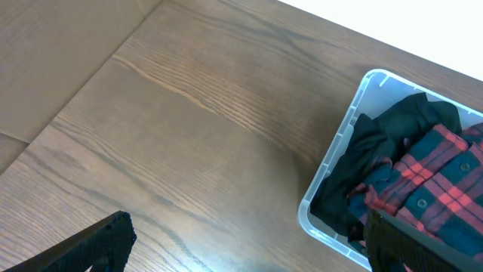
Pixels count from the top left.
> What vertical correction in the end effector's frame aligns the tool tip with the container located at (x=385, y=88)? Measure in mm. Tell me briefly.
Shift 29 mm down.
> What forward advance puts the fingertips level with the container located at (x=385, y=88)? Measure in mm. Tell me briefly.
313 mm or so.
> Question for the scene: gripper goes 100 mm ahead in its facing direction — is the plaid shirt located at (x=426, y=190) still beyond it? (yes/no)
yes
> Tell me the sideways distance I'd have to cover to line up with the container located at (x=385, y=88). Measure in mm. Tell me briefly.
My estimate is 226 mm right.
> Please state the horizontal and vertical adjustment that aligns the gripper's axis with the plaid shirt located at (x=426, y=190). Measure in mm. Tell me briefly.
Shift 234 mm right and 125 mm down.
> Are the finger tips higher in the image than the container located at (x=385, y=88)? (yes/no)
No.
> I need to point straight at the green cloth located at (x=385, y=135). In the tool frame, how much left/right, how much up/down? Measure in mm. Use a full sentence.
It's 205 mm right and 82 mm down in the gripper's frame.
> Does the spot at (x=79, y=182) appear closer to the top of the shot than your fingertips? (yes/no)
Yes.
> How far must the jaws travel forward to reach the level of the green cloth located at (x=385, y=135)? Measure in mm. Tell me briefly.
247 mm forward.
